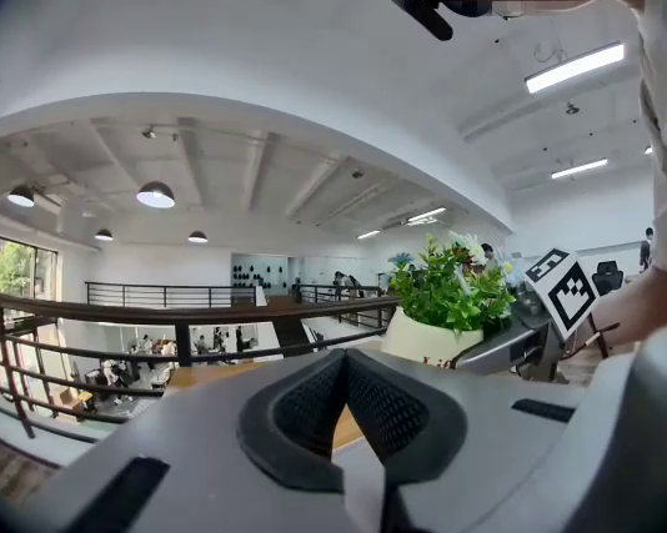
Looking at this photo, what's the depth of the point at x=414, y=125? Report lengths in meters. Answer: approx. 1.644 m
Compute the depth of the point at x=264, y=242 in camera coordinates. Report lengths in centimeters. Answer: approx. 582.6 cm
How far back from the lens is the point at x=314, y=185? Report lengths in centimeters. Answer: approx. 426.2 cm
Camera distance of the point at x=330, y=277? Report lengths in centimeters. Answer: approx. 601.7 cm
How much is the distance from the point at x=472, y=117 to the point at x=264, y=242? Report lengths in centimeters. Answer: approx. 600.8 cm
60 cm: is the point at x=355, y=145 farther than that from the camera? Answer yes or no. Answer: yes
